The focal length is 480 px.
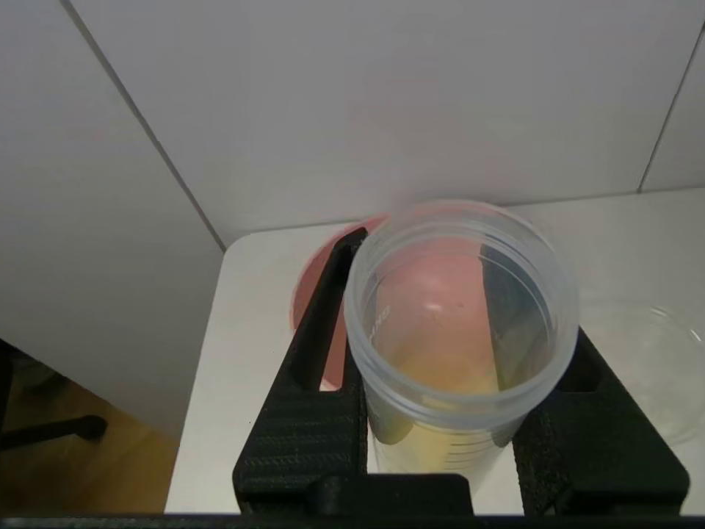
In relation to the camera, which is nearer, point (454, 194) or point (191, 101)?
point (191, 101)

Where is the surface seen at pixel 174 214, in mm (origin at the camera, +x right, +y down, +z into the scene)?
(-163, -46, 449)

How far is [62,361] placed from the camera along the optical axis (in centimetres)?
71.9

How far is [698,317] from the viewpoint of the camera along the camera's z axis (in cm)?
34.1

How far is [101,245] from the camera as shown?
1.596ft

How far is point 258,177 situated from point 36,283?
0.315 m

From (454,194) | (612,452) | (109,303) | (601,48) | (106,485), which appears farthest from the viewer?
(106,485)

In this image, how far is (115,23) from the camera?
0.302 metres

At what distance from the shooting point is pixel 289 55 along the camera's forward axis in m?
0.319

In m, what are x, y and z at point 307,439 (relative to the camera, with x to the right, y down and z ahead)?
(-0.006, 0.026, 0.070)

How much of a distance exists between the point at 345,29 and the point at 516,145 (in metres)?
0.168

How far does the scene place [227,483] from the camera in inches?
13.84

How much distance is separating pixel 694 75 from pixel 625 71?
53 millimetres

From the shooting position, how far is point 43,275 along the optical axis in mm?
532

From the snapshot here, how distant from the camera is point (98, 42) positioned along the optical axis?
0.312 m

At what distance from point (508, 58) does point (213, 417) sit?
0.349m

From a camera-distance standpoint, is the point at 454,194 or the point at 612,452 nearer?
the point at 612,452
